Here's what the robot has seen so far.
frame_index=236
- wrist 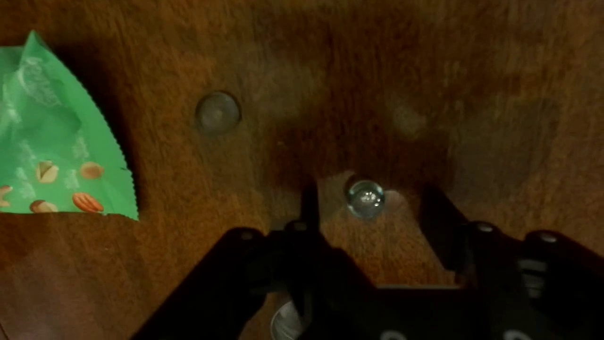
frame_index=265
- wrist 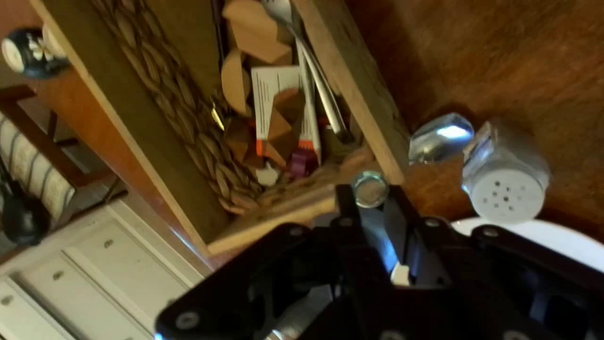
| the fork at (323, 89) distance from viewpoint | 318 millimeters. |
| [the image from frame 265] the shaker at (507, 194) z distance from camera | 212 millimeters. |
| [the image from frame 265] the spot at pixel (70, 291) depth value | 1600 millimeters. |
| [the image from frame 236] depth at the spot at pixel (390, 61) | 145 millimeters. |
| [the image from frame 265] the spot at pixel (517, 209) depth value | 213 millimeters. |
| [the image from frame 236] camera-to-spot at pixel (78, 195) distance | 161 millimeters. |
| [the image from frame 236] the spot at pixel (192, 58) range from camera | 147 millimeters. |
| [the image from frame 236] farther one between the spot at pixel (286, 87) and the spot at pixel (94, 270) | The spot at pixel (94, 270). |
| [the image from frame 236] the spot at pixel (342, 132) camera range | 157 millimeters. |
